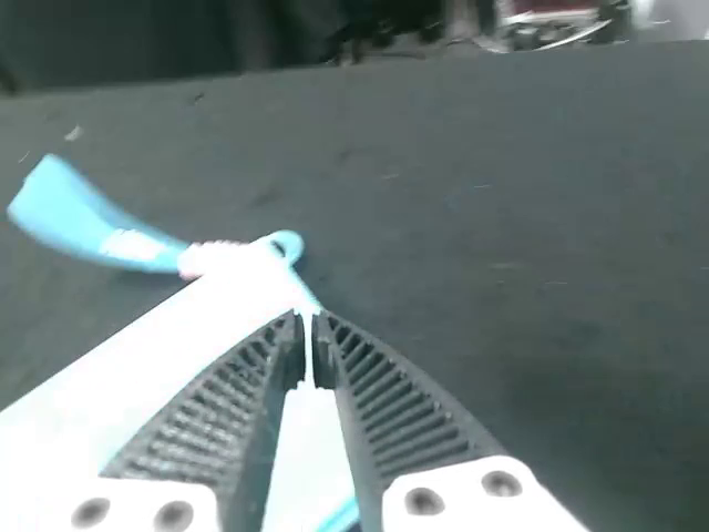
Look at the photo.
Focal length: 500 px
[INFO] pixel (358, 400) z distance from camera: 10.2 centimeters
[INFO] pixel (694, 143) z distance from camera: 26.8 centimeters
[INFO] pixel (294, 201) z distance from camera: 30.0 centimeters
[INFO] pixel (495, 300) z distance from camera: 24.0 centimeters
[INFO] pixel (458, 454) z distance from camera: 8.6 centimeters
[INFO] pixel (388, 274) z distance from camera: 25.9 centimeters
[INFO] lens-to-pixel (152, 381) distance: 24.7 centimeters
